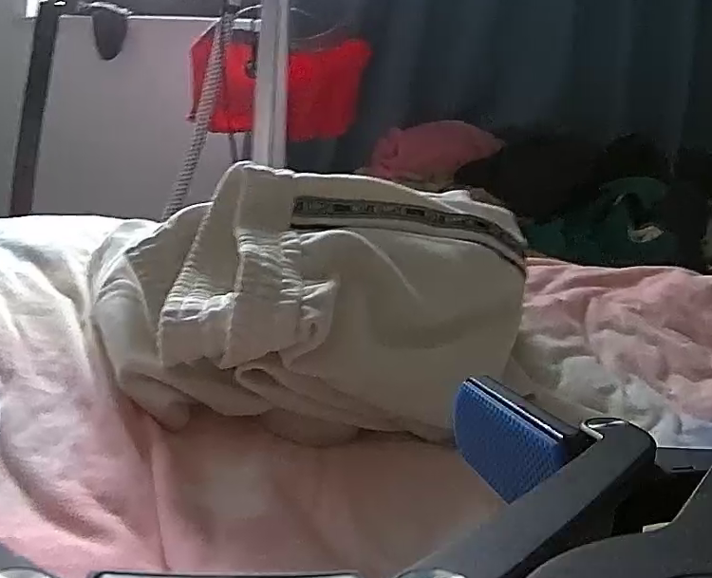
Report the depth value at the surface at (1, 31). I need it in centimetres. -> 158.8 centimetres
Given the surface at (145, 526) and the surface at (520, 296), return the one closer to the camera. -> the surface at (145, 526)
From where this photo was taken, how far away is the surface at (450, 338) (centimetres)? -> 48.9 centimetres
